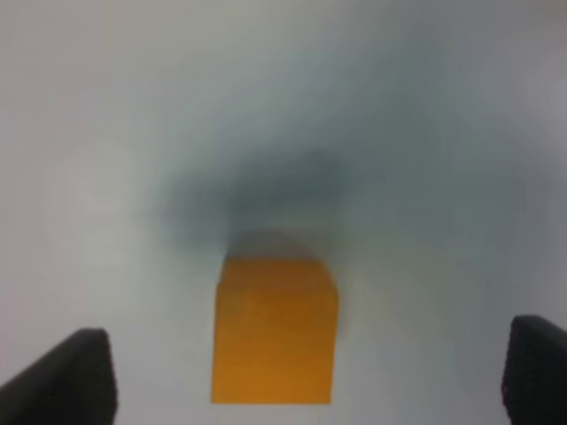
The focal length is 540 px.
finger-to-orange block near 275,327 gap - 5.0 centimetres
